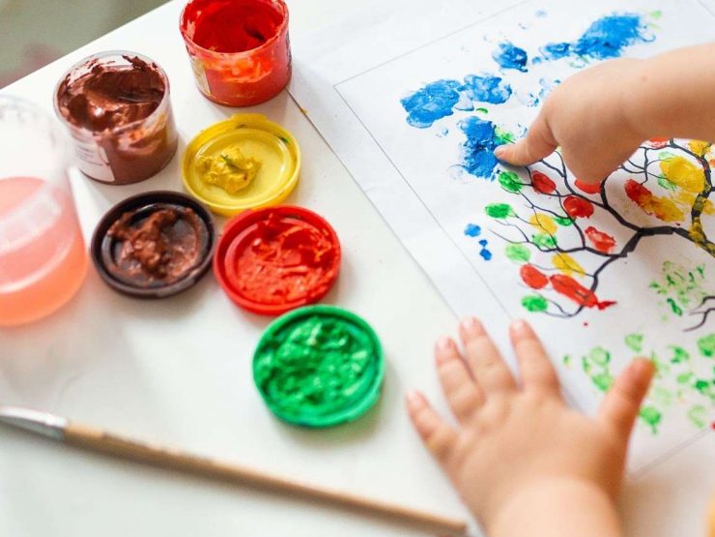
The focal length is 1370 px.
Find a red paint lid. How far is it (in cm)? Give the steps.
Pixel: (277, 259)
Opposite edges: (213, 269), (339, 250)
Apparent size = sqrt((339 - 213)**2 + (269 - 250)**2) = 127 px
Physical size ~ 4.6 cm
Depth = focal length * physical size / apparent size = 1370 * 4.6 / 127 = 49.6 cm
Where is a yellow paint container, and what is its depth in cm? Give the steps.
Pixel: (242, 164)
Opposite edges: (182, 176), (299, 153)
Apparent size = sqrt((299 - 182)**2 + (176 - 153)**2) = 119 px
Physical size ~ 4.4 cm
Depth = focal length * physical size / apparent size = 1370 * 4.4 / 119 = 50.7 cm
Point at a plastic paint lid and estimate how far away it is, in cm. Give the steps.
Pixel: (319, 366)
Opposite edges: (253, 371), (384, 363)
Apparent size = sqrt((384 - 253)**2 + (371 - 363)**2) = 131 px
Physical size ~ 4.5 cm
Depth = focal length * physical size / apparent size = 1370 * 4.5 / 131 = 47.1 cm
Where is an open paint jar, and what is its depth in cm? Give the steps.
Pixel: (118, 116)
Opposite edges: (96, 54), (139, 181)
Apparent size = sqrt((139 - 96)**2 + (181 - 54)**2) = 134 px
Physical size ~ 4.9 cm
Depth = focal length * physical size / apparent size = 1370 * 4.9 / 134 = 50.1 cm
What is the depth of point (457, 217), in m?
0.510
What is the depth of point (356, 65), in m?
0.544
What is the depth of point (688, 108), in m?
0.493
